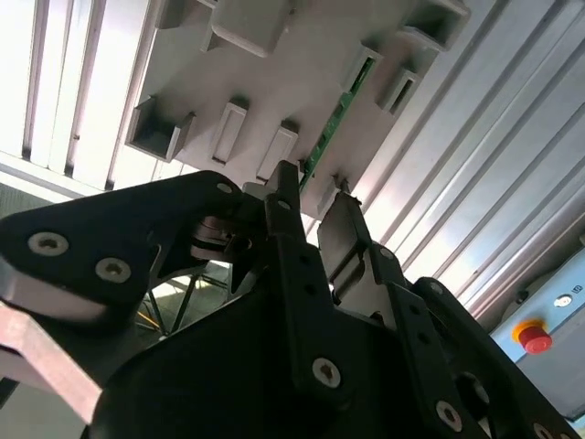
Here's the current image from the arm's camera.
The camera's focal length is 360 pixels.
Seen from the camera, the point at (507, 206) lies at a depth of 36 centimeters.
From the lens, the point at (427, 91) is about 31 centimeters away.
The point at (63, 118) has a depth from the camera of 32 centimeters.
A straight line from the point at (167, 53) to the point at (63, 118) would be 12 centimeters long.
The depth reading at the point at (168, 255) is 10 centimeters.
